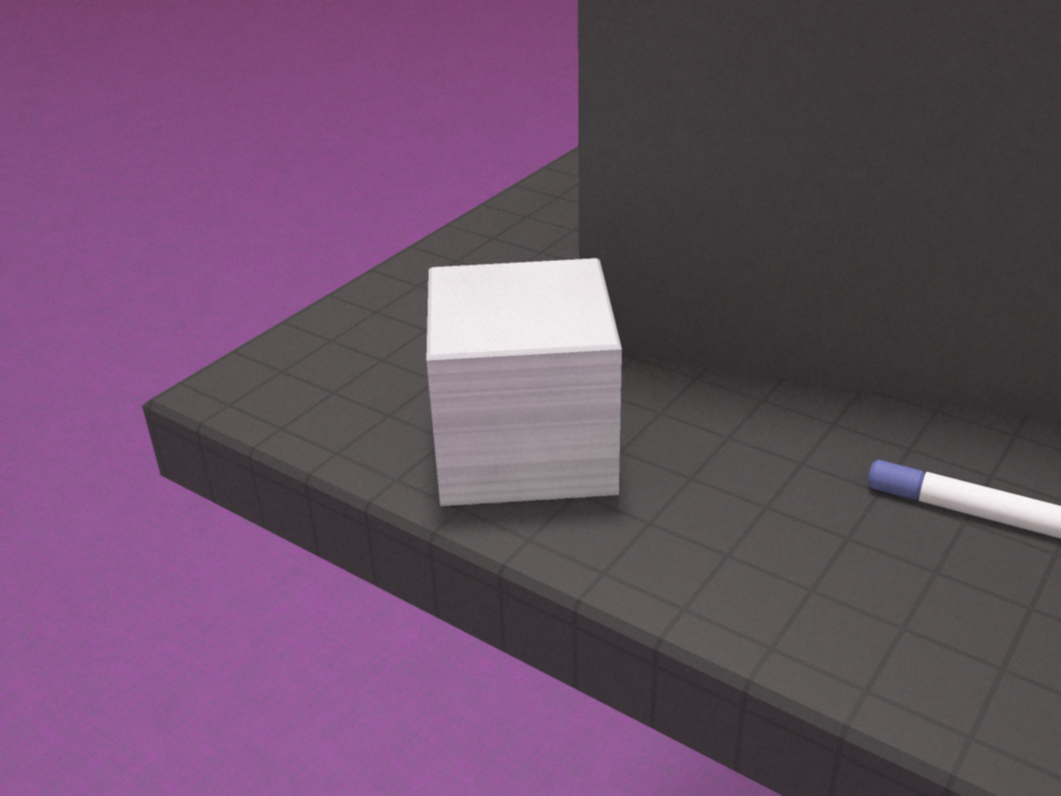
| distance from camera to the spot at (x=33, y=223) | 2.17 m |
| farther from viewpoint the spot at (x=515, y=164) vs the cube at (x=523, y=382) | The spot at (x=515, y=164) |
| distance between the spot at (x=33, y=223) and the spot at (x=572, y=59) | 1.40 m |
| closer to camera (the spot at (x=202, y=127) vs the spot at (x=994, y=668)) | The spot at (x=994, y=668) |
